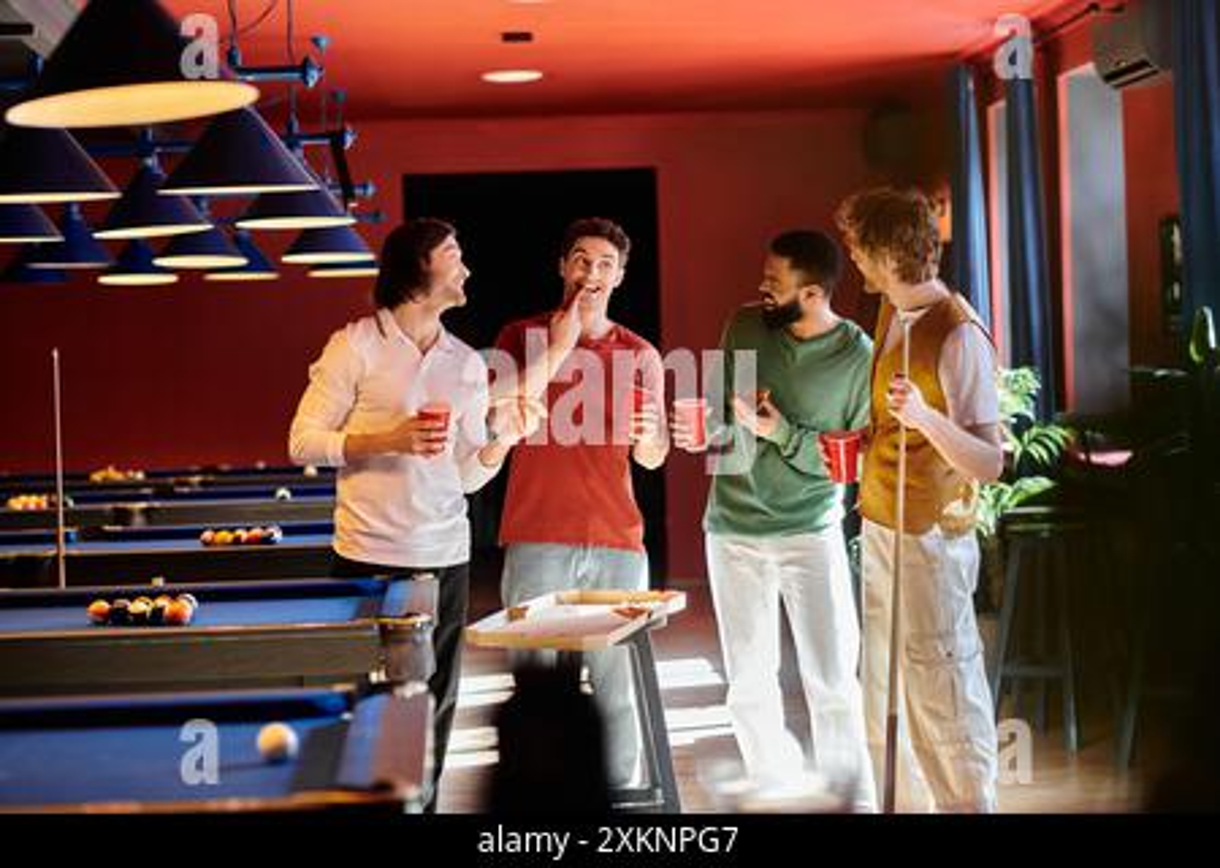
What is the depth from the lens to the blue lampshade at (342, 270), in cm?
871.9
